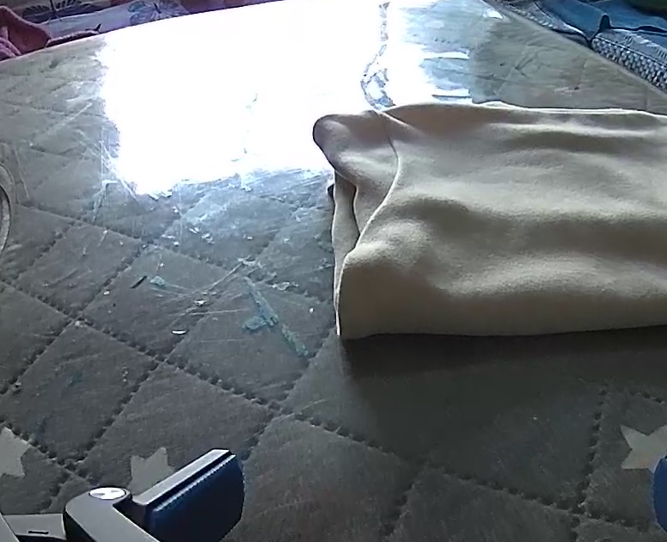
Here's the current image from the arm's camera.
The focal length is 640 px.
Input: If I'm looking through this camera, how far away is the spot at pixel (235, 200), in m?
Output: ~0.31 metres
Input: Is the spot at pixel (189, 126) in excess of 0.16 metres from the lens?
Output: Yep
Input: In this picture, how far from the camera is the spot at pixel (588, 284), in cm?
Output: ~21 centimetres
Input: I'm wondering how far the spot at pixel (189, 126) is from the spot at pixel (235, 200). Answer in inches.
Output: ~4 inches
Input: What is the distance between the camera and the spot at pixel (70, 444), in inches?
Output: ~8 inches
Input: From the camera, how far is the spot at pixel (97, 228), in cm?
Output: ~30 centimetres
